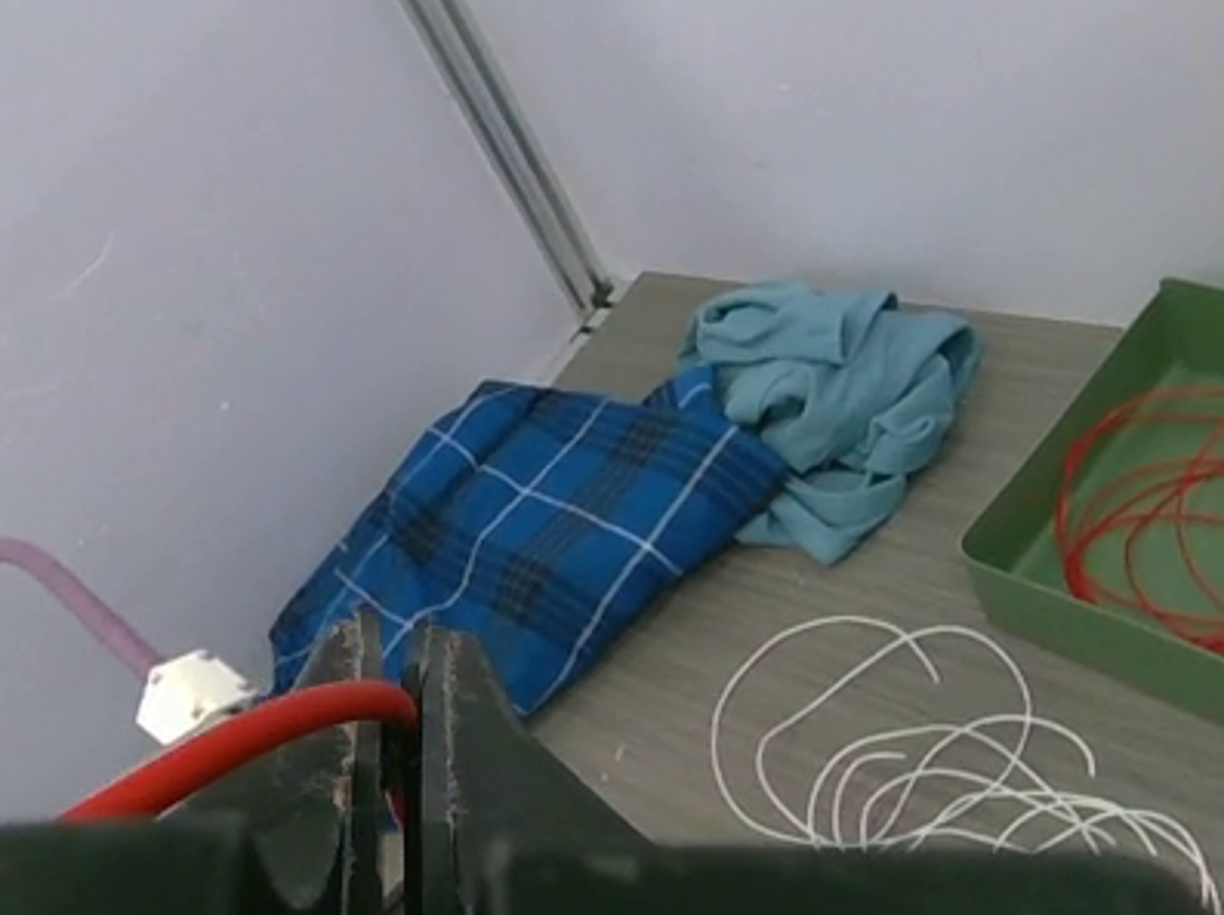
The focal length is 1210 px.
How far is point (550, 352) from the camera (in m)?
1.01
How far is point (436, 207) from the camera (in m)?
0.91
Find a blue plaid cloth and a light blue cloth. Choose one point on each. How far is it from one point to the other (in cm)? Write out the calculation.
Blue plaid cloth: pixel (544, 512), depth ~ 74.9 cm
Light blue cloth: pixel (852, 383), depth ~ 69.6 cm
Offset in the image plane ~ 18.9 cm
Depth offset = 74.9 - 69.6 = 5.3 cm
Distance = sqrt(offset in the image plane**2 + depth offset**2) = sqrt(18.9**2 + 5.3**2) = 19.6 cm
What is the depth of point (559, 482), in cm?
76.1
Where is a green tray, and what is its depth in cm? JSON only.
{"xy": [1216, 337], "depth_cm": 63.0}
